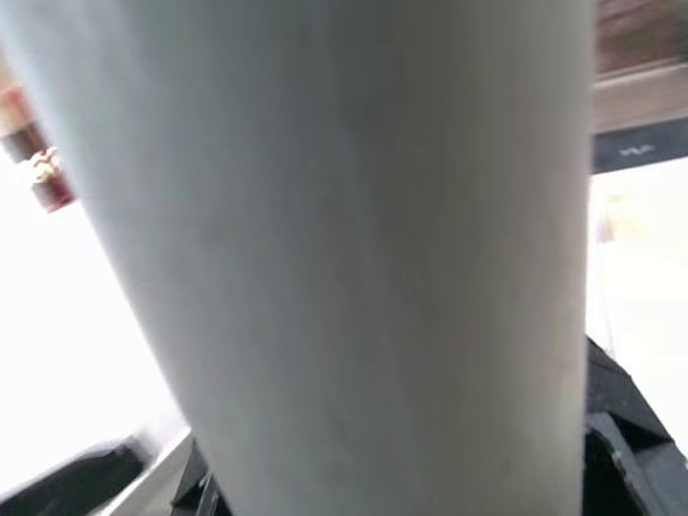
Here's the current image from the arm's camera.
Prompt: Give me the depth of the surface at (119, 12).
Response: 3.9 cm

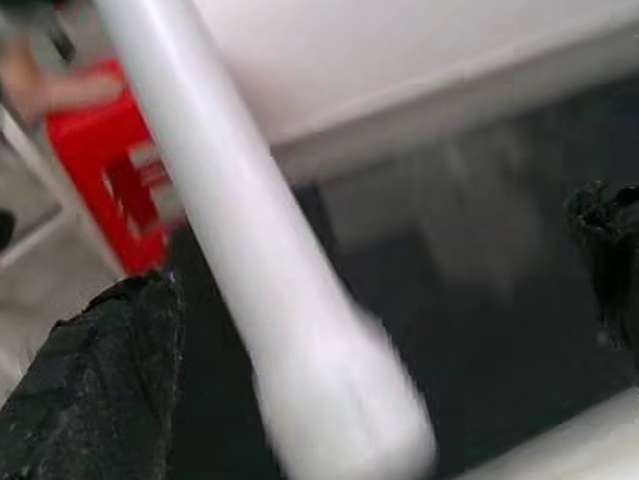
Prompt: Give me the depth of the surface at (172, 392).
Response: 9.1 cm

